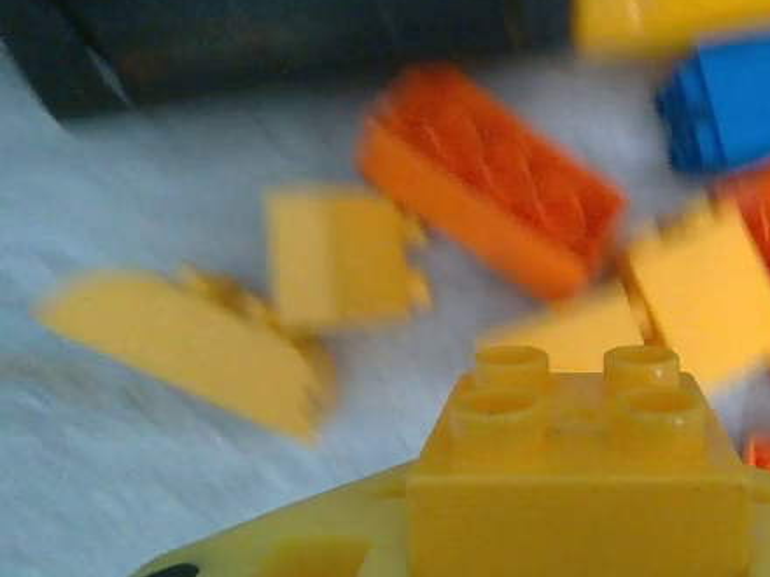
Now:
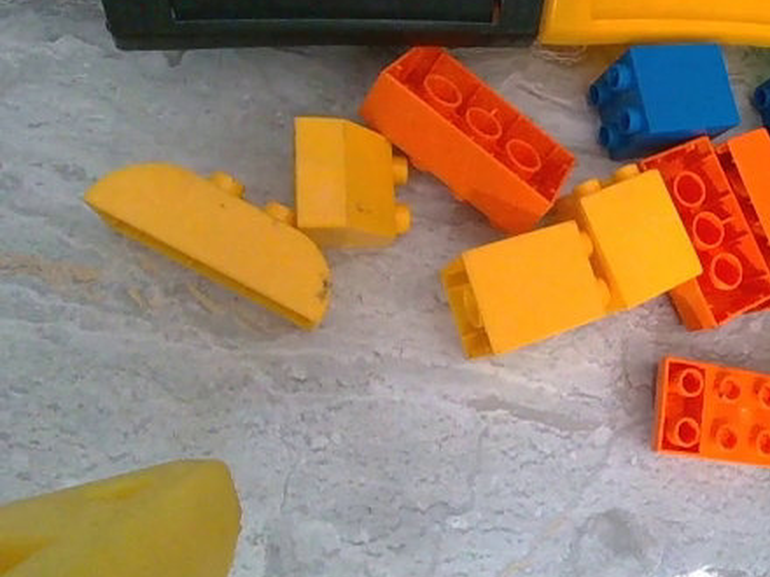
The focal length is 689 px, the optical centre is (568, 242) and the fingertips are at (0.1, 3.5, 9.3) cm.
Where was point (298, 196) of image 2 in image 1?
[279, 289]
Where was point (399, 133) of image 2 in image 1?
[404, 192]
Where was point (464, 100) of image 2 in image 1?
[481, 140]
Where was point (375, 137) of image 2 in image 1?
[370, 204]
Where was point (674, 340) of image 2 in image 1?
[768, 402]
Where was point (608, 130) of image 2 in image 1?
[676, 150]
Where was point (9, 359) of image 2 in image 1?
[15, 471]
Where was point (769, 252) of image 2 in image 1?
out of view
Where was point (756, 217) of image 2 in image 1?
out of view
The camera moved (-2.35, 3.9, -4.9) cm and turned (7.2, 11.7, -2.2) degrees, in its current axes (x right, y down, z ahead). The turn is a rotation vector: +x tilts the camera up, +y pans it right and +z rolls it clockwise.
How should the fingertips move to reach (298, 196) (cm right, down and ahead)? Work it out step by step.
Same point in image 1: (279, 289)
Lens distortion: small
Corrected for the turn = (279, 289) rotated by (-7.2, -11.7, 2.2) degrees = (84, 373)
Shift in x = 84 - 298 = -214 px
Pixels from centre = 84 - 568 = -484 px
Depth = (focal length * move right - pixels from centre * move ahead) / shift = (689 * (-2.35) - (-484) * (-4.9)) / (-214) = (-1619.15 - 2371.6) / (-214) = -3990.75 / (-214) = 18.6 cm
Right of the camera = (x - centre x) * depth / focal length = (298 - 568) * 18.6 / 689 = -7.3 cm
Down from the camera = (y - centre y) * depth / focal length = (196 - 242) * 18.6 / 689 = -1.2 cm
From the fingertips = (right, down, depth) - fingertips = (-7.3, -1.2, 18.6) - (0.1, 3.5, 9.3) = (-7.4, -4.7, 9.3) cm
Would the fingertips close on that exact spot? no
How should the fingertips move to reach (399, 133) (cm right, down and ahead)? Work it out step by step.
Same point in image 1: (404, 192)
Lens distortion: small
Corrected for the turn = (404, 192) rotated by (-7.2, -11.7, 2.2) degrees = (246, 269)
Shift in x = 246 - 399 = -153 px
Pixels from centre = 246 - 568 = -322 px
Depth = (focal length * move right - pixels from centre * move ahead) / shift = (689 * (-2.35) - (-322) * (-4.9)) / (-153) = (-1619.15 - 1577.8) / (-153) = -3196.95 / (-153) = 20.9 cm
Right of the camera = (x - centre x) * depth / focal length = (399 - 568) * 20.9 / 689 = -5.1 cm
Down from the camera = (y - centre y) * depth / focal length = (133 - 242) * 20.9 / 689 = -3.3 cm
From the fingertips = (right, down, depth) - fingertips = (-5.1, -3.3, 20.9) - (0.1, 3.5, 9.3) = (-5.2, -6.8, 11.6) cm
Would the fingertips close on that exact spot? no
